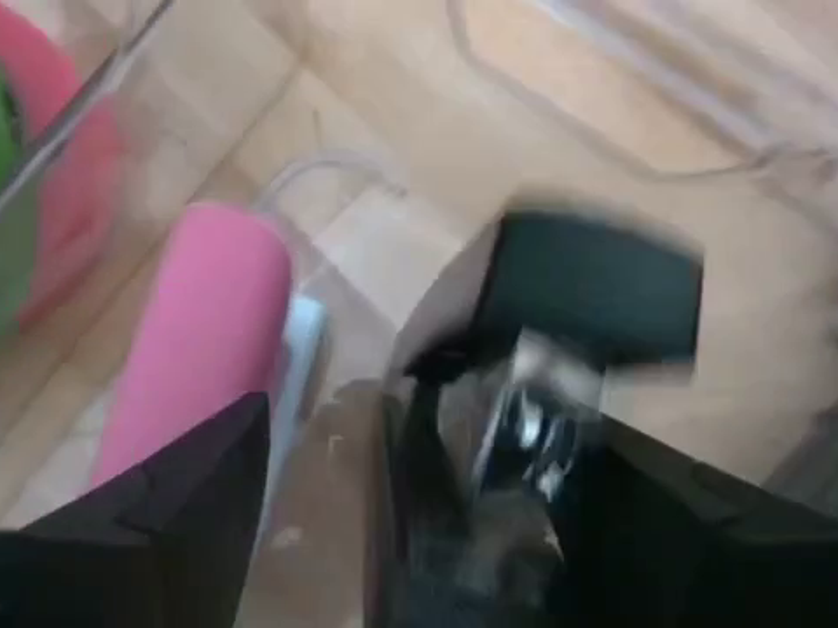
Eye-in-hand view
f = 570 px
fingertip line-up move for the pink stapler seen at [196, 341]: left: 0.041 m, up: 0.011 m
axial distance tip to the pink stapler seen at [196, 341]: 0.009 m
